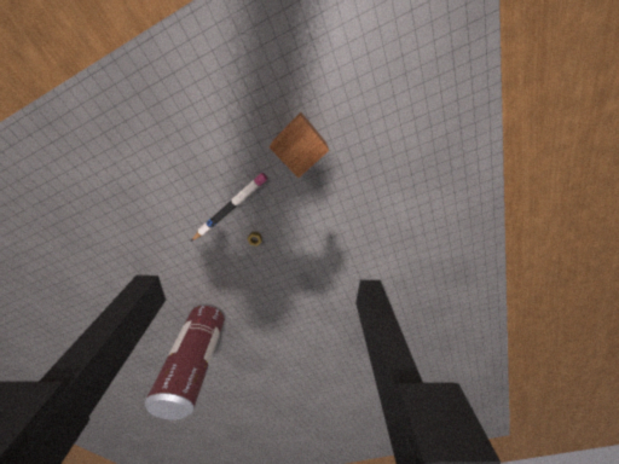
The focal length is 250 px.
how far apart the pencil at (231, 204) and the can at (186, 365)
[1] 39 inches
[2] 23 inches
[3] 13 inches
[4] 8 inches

4

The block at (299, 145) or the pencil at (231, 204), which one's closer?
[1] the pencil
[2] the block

2

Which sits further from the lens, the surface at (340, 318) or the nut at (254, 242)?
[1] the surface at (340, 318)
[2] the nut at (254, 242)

1

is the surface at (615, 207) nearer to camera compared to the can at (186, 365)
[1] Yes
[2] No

2

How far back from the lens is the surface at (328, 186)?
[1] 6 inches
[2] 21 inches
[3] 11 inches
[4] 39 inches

3

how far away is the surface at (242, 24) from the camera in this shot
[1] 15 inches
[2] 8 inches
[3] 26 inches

2

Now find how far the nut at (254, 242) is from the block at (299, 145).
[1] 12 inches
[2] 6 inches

2

